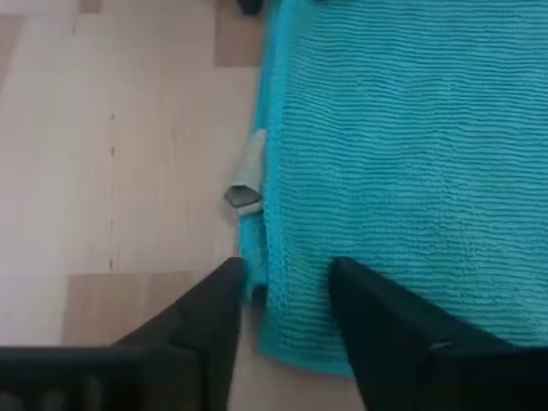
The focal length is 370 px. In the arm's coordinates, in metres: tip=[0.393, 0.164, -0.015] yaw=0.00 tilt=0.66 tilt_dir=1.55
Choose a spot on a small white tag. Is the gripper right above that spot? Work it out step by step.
Small white tag: at (250, 183)
Where the gripper would land: (288, 270)
Gap right in the picture ≈ -0.011 m
Gap up in the picture ≈ 0.026 m
Picture right, in the arm's axes = (cos(yaw), sin(yaw)) = (cos(0.00), sin(0.00)) = (1.000, 0.000)
Picture up, in the arm's axes = (-sin(yaw), cos(yaw)) = (0.000, 1.000)
Move = gap right * picture right + gap up * picture up = -0.011 * (1.000, 0.000) + 0.026 * (0.000, 1.000) = (-0.011, 0.026) m
New position = tip + move = (0.393, 0.164) + (-0.011, 0.026) = (0.382, 0.190) m
Distance to move = sqrt((-0.011)^2 + 0.026^2) = 0.028 m
Lined up (within 0.02 m)? 0.028 >= 0.02, so no
